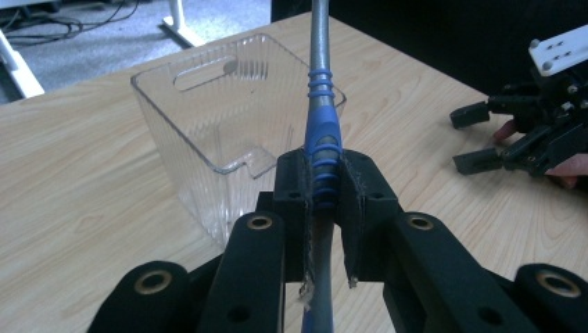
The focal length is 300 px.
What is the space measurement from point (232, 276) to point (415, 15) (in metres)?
1.40

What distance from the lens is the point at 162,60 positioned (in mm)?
402

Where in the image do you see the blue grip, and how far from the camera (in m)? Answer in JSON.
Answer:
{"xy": [322, 132], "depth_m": 0.111}

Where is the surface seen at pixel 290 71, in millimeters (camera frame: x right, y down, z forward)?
(-3, -75, 238)

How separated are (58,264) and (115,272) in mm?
41

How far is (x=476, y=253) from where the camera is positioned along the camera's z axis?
0.26m

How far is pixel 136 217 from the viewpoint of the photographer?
246 mm

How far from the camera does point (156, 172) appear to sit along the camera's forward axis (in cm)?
27.8

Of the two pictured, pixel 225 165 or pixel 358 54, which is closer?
pixel 225 165

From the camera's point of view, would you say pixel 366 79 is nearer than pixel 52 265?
No

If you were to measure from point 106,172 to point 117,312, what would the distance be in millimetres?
263

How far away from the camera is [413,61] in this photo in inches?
19.17

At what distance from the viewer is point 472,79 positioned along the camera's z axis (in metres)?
1.17

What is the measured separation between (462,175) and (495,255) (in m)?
0.09

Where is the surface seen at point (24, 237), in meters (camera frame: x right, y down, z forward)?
(-0.202, 0.053, 0.224)

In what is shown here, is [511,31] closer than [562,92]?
No

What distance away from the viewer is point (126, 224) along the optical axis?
0.24m

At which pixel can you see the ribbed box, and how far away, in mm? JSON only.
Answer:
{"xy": [210, 117], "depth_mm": 244}

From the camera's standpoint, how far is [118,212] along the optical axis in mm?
246
